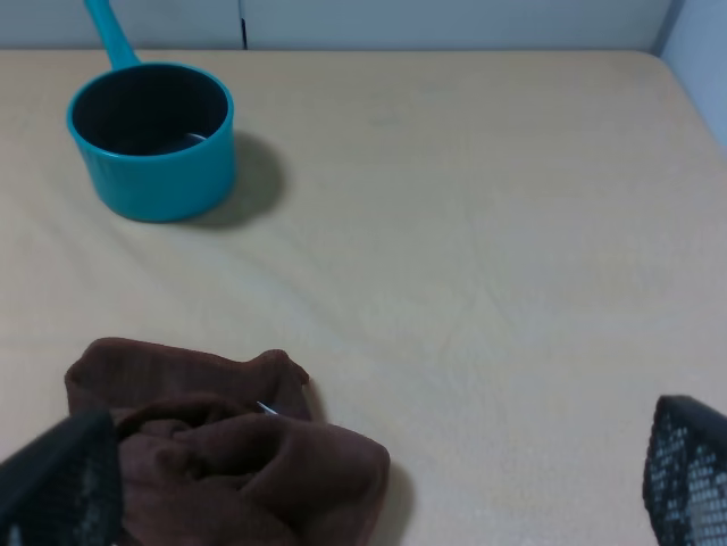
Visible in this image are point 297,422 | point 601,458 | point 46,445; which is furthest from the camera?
point 601,458

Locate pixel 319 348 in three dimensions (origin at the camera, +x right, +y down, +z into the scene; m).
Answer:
(-0.030, 0.048, 0.444)

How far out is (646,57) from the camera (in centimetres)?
68.9

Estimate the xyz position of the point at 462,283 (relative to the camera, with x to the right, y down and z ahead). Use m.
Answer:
(0.068, 0.007, 0.488)

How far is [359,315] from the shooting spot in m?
0.463

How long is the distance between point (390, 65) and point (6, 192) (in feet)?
1.137

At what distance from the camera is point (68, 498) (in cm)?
9.3

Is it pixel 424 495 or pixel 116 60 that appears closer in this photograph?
pixel 424 495

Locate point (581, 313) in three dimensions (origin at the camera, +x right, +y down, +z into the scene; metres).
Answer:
(0.148, 0.027, 0.477)

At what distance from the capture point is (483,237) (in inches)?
20.39

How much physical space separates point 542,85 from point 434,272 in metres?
0.260

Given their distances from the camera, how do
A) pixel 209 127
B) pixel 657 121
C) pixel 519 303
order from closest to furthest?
pixel 519 303 < pixel 209 127 < pixel 657 121

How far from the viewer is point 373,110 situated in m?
0.606

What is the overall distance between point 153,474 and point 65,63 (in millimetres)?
440

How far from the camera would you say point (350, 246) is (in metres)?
0.503

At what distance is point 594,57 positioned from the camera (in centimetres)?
68.3

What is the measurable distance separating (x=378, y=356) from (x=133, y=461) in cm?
16.6

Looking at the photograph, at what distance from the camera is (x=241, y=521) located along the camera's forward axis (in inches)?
12.76

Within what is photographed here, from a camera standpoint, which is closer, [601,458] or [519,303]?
[601,458]

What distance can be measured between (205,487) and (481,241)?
27.6 centimetres

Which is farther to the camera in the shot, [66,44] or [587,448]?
[66,44]

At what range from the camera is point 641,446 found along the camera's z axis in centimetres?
41.5

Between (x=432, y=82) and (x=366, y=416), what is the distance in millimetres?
350
